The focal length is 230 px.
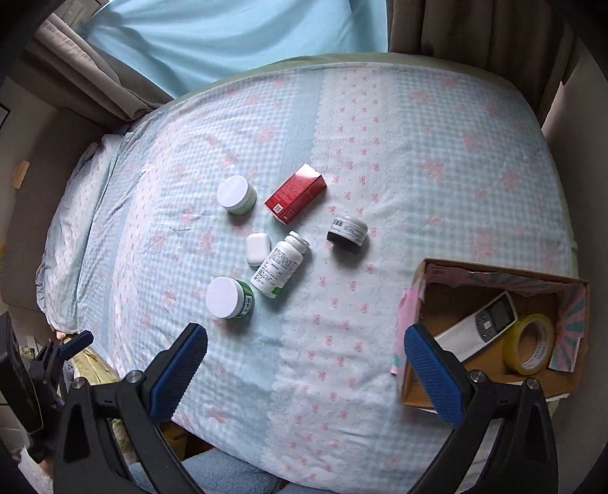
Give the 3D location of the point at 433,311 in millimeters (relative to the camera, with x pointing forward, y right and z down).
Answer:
(307, 193, 78)

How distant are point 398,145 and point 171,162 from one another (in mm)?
606

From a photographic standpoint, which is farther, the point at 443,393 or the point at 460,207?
the point at 460,207

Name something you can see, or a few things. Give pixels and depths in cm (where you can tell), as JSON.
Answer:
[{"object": "cardboard box", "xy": [494, 274], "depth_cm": 21.7}, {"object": "yellow tape roll", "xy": [530, 344]}, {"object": "remote", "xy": [483, 323], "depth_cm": 26.3}]

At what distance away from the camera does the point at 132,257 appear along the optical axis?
1.754 ft

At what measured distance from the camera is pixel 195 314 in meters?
0.431

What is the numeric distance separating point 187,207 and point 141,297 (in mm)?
265

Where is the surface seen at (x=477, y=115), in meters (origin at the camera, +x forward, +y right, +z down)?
(0.331, 0.379, -0.318)

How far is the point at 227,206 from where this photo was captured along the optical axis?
41.4 cm

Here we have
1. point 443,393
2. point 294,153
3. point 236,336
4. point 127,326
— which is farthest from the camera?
point 127,326

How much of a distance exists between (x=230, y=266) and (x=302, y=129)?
0.323m

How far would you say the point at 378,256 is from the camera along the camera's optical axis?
35.6 centimetres

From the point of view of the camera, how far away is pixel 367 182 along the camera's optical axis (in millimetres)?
382

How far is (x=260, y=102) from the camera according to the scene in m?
0.505

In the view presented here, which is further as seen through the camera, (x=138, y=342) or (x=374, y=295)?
(x=138, y=342)

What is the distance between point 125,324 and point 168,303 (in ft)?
0.714

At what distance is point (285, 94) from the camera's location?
0.487 metres

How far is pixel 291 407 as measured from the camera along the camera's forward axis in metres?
0.337
